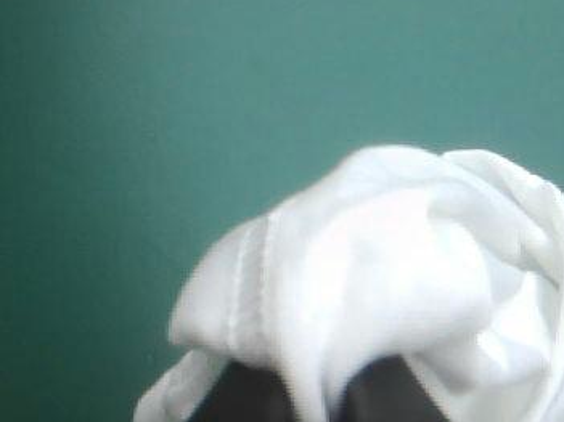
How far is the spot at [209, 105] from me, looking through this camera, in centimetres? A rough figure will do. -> Looks like 41 centimetres.
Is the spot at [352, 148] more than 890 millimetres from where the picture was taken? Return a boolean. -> False
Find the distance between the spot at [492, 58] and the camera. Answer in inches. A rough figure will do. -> The camera is 17 inches from the spot at [492, 58].
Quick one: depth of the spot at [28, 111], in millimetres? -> I'd say 402 millimetres.
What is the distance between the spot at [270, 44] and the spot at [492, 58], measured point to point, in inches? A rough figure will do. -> It comes to 5 inches.
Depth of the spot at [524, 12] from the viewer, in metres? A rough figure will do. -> Depth: 0.44 metres.
